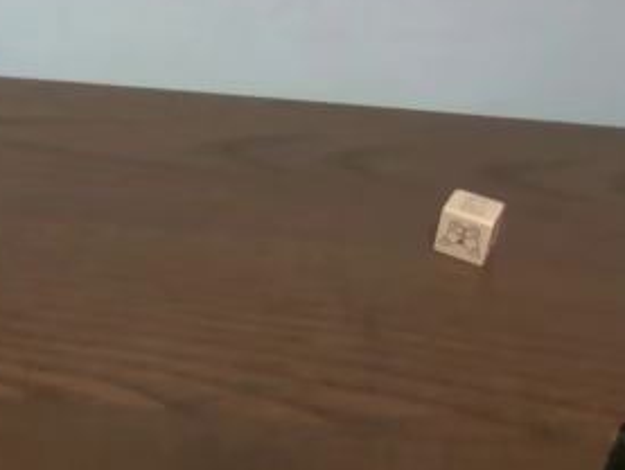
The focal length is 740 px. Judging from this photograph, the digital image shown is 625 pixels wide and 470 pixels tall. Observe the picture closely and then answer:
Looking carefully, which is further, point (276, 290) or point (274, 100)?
point (274, 100)

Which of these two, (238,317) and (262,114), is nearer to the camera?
(238,317)

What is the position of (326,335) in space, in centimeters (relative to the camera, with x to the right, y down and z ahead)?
(0.6, 5.0, 37.5)

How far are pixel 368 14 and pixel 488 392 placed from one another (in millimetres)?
363

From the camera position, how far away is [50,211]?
0.440 metres

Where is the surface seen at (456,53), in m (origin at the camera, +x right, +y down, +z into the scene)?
(0.122, -0.155, 0.628)

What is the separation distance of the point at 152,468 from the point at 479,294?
0.207m

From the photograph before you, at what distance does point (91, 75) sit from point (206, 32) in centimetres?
11.0

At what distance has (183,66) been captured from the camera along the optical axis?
0.627m

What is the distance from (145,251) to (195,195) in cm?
6.8

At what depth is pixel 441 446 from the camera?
1.063 feet

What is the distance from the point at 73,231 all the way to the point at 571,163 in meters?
0.367

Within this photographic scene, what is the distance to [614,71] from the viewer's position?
64.2 centimetres

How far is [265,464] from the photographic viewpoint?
306 mm

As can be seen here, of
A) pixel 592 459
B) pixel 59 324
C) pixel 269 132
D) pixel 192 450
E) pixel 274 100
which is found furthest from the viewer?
pixel 274 100

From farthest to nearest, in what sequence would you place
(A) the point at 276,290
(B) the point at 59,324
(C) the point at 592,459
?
1. (A) the point at 276,290
2. (B) the point at 59,324
3. (C) the point at 592,459

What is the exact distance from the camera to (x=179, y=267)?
408 millimetres

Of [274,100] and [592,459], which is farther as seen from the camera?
[274,100]

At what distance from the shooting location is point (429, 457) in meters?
0.319

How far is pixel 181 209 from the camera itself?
45.8 centimetres

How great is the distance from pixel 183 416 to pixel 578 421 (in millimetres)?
179

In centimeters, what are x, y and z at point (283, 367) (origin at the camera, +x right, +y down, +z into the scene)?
(-1.5, 6.2, 35.3)

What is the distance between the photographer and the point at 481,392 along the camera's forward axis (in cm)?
35.4
